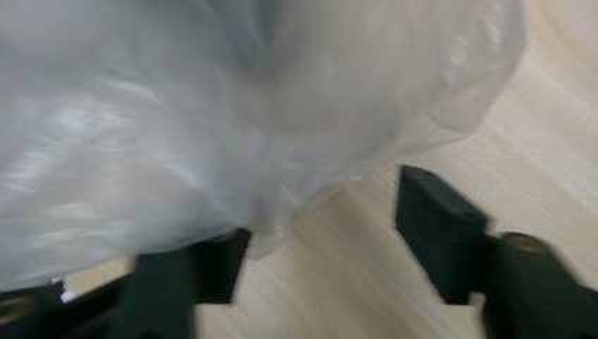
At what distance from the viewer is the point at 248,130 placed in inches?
5.64

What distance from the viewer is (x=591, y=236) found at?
12.9 cm

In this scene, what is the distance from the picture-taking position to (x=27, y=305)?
0.057 meters

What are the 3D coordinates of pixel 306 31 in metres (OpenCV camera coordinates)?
(0.004, -0.065, 0.143)

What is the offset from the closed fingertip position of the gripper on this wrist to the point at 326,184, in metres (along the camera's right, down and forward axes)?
(0.003, -0.002, 0.017)

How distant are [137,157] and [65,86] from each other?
0.185 ft

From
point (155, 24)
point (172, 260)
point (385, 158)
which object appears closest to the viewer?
point (172, 260)

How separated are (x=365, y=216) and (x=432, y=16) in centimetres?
9.5

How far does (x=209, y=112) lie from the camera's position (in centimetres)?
14.7

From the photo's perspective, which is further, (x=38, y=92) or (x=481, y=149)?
(x=38, y=92)

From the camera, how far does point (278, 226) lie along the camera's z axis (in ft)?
0.431

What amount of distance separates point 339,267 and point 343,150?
0.053m

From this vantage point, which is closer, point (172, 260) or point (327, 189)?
point (172, 260)

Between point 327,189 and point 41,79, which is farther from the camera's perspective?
point 41,79

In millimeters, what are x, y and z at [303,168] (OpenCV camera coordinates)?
(3, -1, 132)

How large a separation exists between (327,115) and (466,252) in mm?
85

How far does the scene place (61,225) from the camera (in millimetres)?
143

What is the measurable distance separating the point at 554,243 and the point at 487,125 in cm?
5.8

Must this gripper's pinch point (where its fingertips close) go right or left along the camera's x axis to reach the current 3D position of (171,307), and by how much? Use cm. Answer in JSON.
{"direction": "left", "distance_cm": 3.1}

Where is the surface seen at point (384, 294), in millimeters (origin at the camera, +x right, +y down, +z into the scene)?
(38, 55, 135)

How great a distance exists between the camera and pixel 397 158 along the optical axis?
0.418 feet

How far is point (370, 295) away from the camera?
13.5cm

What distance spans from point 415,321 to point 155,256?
0.116 metres

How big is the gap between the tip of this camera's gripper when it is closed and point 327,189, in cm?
1.8

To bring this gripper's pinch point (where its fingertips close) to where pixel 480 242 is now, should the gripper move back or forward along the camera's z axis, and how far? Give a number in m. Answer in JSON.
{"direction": "back", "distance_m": 0.043}

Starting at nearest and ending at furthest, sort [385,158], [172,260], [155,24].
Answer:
[172,260], [385,158], [155,24]

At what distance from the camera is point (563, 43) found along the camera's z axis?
13.7 cm
